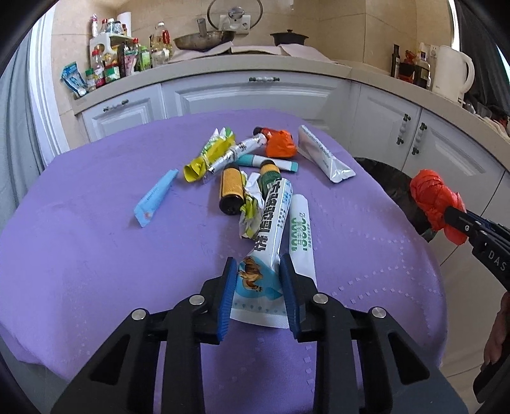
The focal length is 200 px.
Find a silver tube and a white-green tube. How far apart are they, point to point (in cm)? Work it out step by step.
Silver tube: at (325, 158), depth: about 22.6 cm
White-green tube: at (301, 229), depth: about 15.5 cm
Difference in the image plane: about 9.6 cm
Depth difference = 22.6 - 15.5 = 7.1 cm
Straight-line distance = sqrt(difference in the image plane^2 + depth difference^2) = sqrt(9.6^2 + 7.1^2) = 11.9 cm
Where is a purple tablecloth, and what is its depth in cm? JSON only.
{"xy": [96, 255], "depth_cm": 14.3}
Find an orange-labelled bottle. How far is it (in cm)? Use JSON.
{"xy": [231, 191], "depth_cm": 17.7}
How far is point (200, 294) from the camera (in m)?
0.08
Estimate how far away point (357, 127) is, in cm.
73.6
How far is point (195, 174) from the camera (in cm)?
21.7
